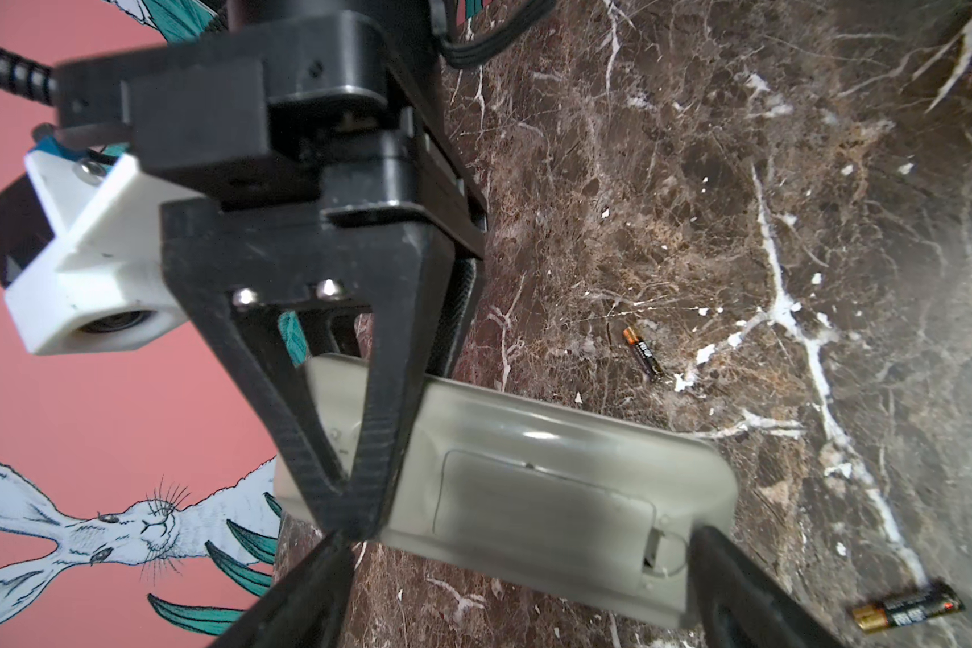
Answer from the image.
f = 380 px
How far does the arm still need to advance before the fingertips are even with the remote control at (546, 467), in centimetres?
1.3 cm
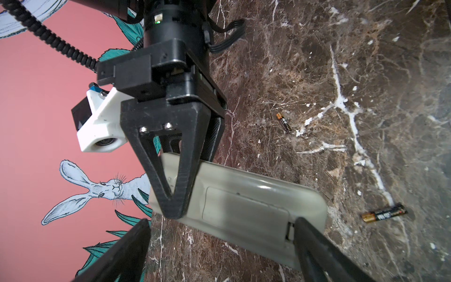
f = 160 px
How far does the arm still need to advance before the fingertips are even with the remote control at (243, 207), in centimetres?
1.3 cm
